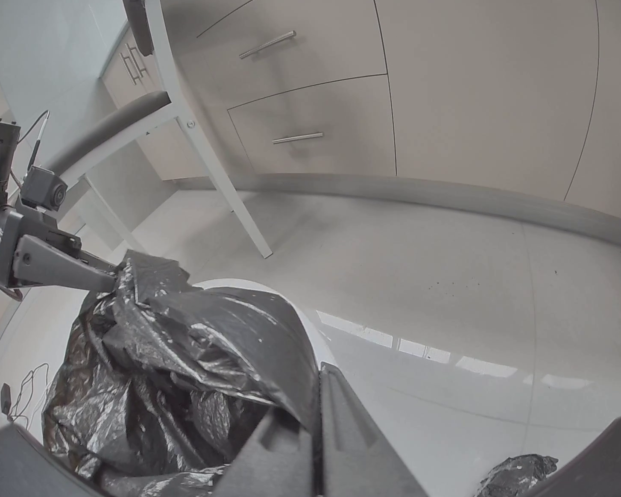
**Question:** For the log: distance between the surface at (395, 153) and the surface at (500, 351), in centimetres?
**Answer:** It comes to 43.0 cm.

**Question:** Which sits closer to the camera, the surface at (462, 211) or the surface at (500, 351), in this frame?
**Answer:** The surface at (500, 351) is nearer.

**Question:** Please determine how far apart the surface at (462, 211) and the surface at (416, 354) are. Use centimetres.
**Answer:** Approximately 39.2 cm.

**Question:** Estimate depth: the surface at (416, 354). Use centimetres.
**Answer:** 31.8 cm from the camera.

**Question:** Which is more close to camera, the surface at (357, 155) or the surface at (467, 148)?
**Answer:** The surface at (467, 148), it seems.

